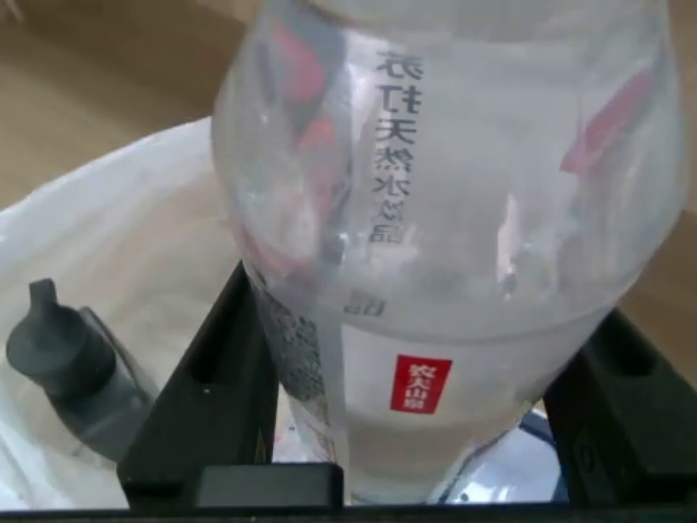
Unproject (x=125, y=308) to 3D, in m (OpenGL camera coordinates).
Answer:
(-0.162, -0.034, -0.348)

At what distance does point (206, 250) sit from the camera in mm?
373

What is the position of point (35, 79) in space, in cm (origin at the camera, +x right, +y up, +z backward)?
(-26.7, 15.6, -40.8)

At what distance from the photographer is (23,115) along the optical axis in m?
0.38

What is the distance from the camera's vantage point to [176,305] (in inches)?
14.16

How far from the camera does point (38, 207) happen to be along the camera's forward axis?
0.828 feet

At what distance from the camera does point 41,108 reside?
0.39m

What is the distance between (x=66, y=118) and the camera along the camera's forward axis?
386mm

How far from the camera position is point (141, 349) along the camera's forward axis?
0.34m

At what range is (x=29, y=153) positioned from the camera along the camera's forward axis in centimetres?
36.3

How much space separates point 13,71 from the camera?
1.342 feet

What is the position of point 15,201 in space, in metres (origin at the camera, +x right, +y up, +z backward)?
(-0.235, 0.043, -0.338)
